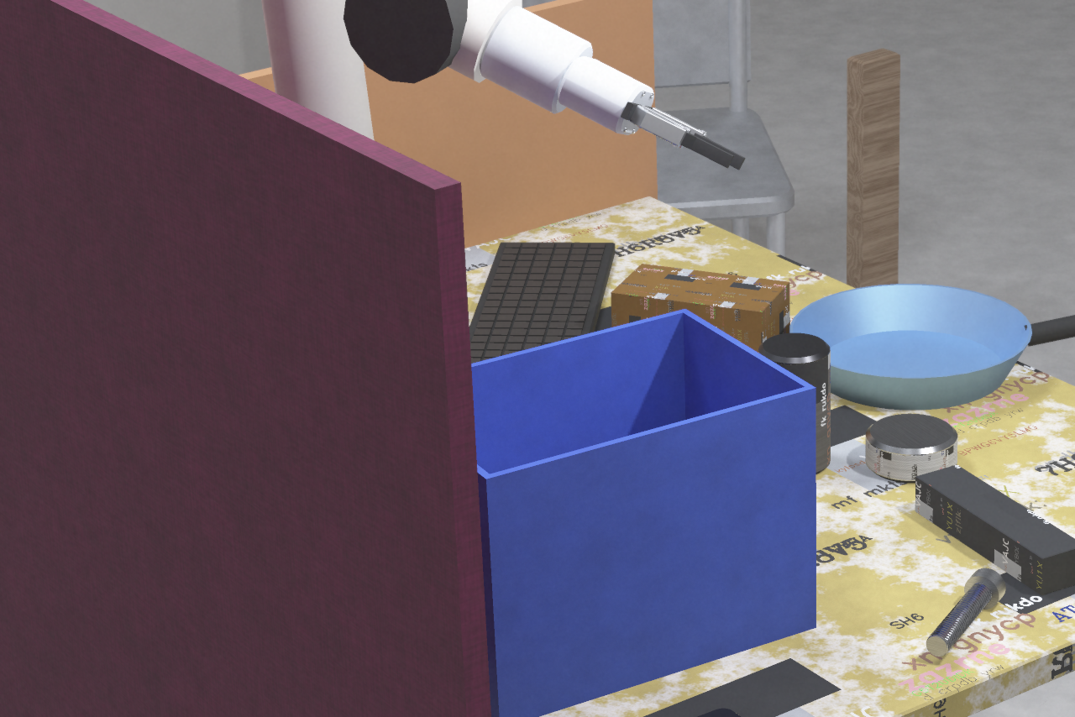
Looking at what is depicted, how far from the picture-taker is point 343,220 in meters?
1.90

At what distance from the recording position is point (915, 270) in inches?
194.11

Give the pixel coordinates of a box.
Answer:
(997, 528)

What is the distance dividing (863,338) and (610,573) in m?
0.75

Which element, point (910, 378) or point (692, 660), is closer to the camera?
point (692, 660)

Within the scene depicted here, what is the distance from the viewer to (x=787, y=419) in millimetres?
2250

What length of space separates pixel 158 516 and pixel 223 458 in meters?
0.17

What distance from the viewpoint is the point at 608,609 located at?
2.23 meters

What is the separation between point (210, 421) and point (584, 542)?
0.31 m

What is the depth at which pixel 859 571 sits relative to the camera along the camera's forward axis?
242.9 cm

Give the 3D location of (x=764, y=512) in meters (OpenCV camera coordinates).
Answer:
(0.184, 0.125, 2.271)

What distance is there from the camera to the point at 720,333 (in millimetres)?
2362

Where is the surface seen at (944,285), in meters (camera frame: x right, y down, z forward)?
(0.706, -0.128, 4.865)

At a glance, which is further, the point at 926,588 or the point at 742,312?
the point at 742,312

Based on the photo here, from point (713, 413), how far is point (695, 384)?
0.663 ft

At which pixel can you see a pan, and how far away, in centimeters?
(921, 343), 286.3 centimeters

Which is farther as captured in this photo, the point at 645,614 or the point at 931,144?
the point at 931,144

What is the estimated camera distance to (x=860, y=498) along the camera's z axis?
2557mm

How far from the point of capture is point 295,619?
2.13 metres
